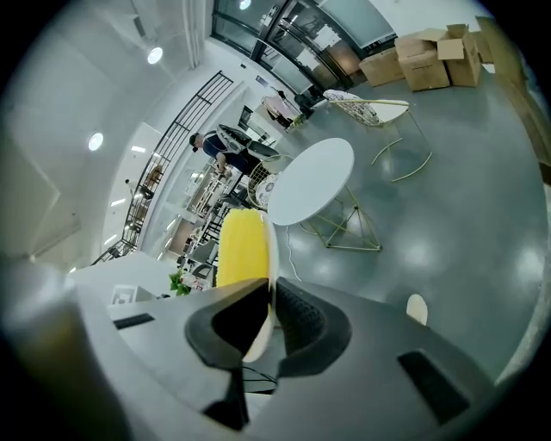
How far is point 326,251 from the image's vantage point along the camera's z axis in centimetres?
102.2

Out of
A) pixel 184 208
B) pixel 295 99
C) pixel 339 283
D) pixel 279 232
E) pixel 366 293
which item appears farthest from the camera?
pixel 184 208

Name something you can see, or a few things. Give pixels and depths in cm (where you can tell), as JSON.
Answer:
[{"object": "corn", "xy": [242, 251]}, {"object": "table", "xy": [312, 183], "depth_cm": 51.8}, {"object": "plate", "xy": [273, 259]}]

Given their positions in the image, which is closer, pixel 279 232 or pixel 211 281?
pixel 211 281

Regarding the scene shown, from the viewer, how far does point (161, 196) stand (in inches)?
141.71

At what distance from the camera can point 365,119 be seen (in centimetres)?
57.7

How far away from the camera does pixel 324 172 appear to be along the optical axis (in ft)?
1.597

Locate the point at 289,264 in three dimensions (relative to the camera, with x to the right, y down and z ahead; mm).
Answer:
(152, 483, 1281)

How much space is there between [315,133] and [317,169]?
257.5 cm

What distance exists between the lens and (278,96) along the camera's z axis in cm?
310.3

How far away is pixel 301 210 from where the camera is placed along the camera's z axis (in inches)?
18.96

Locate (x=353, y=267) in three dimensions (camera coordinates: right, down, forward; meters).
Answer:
(0.539, 0.343, 0.785)

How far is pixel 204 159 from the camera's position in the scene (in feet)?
14.063

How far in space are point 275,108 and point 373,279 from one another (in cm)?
474.0

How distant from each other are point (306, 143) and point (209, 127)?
3.448m

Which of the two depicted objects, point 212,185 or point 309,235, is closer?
point 309,235

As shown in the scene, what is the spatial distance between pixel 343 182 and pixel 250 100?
593.9cm

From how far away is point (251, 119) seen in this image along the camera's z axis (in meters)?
4.564
